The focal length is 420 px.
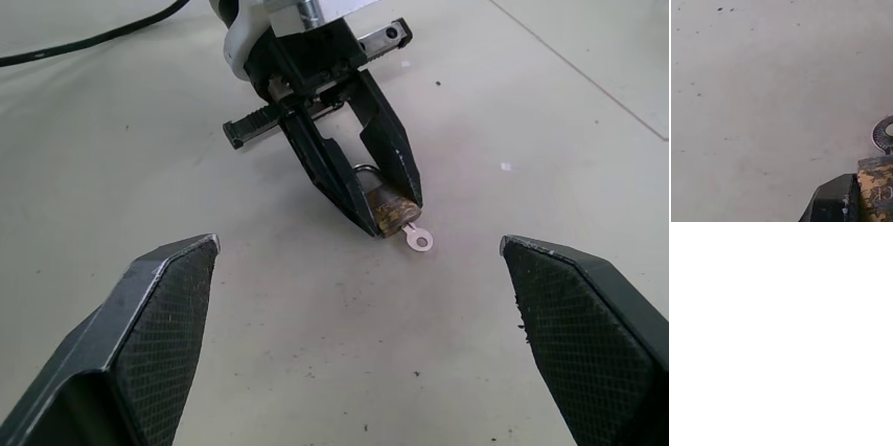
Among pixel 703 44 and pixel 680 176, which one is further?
pixel 703 44

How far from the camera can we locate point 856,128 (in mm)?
116

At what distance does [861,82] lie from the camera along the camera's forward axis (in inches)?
5.00

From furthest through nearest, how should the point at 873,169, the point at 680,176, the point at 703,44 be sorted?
the point at 703,44, the point at 680,176, the point at 873,169

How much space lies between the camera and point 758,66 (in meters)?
0.143

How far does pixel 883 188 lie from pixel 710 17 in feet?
0.348

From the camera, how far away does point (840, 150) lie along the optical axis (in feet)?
0.371

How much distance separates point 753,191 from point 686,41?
0.072 m

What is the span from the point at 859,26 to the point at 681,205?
0.081m

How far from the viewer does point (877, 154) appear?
0.108 metres

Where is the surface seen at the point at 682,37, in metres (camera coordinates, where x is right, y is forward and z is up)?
(-0.035, 0.163, 0.026)

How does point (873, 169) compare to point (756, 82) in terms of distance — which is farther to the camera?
point (756, 82)

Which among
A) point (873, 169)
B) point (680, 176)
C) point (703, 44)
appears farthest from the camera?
point (703, 44)

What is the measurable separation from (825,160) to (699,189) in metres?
0.035

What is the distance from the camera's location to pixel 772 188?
0.111 metres

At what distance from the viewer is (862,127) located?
11.6 cm

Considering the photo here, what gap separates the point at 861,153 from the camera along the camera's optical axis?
11.0cm

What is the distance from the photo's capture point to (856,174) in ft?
0.307

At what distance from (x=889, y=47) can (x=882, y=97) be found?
0.022 metres

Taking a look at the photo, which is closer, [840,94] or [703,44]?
[840,94]

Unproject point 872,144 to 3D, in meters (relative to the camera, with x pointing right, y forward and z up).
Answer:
(0.024, 0.109, -0.009)

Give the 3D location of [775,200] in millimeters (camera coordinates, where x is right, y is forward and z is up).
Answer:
(-2, 109, -23)
